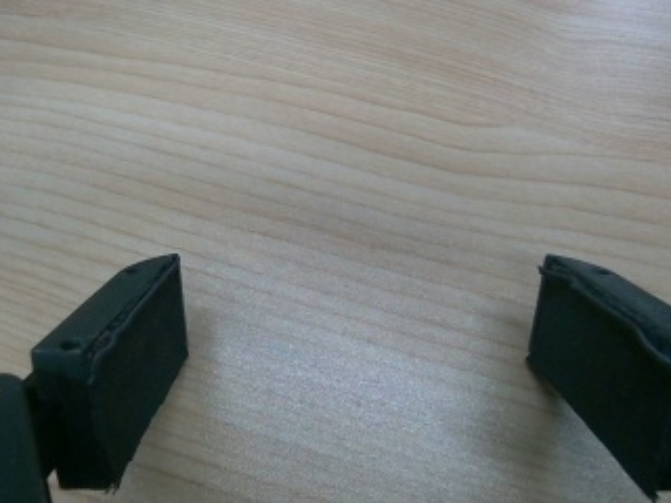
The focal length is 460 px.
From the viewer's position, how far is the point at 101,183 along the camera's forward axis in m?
0.128

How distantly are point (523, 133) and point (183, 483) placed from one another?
132 millimetres

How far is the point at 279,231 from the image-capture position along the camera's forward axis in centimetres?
12.3

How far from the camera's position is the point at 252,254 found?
0.119 m

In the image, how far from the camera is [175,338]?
89 millimetres

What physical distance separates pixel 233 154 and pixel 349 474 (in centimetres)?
9.1

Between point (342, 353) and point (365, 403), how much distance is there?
13 mm

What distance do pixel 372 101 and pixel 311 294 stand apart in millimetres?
69

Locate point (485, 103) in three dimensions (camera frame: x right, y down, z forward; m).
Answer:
(0.048, -0.047, 0.147)

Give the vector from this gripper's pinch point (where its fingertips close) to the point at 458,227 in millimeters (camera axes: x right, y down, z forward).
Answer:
(28, -15, 12)

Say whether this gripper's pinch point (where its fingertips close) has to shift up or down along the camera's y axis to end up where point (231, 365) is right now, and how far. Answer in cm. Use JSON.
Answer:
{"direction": "down", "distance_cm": 1.8}

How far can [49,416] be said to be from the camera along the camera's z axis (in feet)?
0.201

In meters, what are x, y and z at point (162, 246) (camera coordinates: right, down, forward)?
(-0.046, -0.001, 0.119)

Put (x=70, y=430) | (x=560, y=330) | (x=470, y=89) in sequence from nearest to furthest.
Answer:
(x=70, y=430), (x=560, y=330), (x=470, y=89)

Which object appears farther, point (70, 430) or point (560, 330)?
point (560, 330)

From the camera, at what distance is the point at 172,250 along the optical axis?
11.9cm

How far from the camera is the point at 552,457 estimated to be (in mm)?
98

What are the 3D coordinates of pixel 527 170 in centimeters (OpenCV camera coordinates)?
(5.6, -2.4, 13.5)

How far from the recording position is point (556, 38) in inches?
6.38

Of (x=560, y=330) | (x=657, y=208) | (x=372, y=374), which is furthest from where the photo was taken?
(x=657, y=208)

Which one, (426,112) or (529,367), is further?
(426,112)

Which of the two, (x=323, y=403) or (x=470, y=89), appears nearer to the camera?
(x=323, y=403)

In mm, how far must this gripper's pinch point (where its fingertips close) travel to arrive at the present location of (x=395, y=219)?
25

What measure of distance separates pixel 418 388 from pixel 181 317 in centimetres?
5.5

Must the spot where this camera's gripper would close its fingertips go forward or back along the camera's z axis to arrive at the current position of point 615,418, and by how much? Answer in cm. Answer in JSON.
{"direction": "back", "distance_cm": 4.0}

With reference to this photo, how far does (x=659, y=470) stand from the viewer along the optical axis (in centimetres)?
6.6

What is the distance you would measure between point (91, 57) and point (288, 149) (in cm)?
8.0
